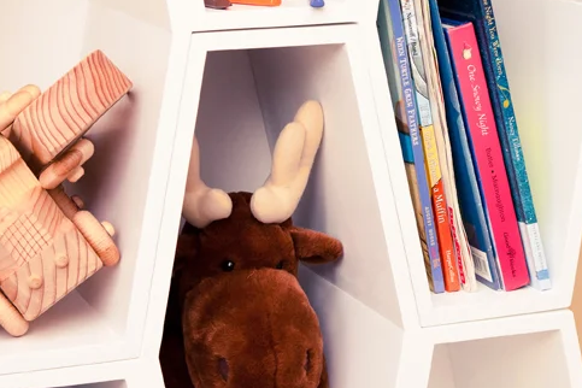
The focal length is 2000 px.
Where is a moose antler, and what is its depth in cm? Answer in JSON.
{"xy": [289, 165], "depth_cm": 151.3}
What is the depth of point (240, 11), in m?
1.430
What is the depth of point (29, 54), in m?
1.679
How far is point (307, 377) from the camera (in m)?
1.526
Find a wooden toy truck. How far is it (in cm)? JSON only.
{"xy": [27, 192], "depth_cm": 144.6}
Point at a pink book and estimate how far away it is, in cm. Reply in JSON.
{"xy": [487, 156], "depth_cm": 151.3}
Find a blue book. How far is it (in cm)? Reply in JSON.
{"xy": [410, 115], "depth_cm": 148.4}
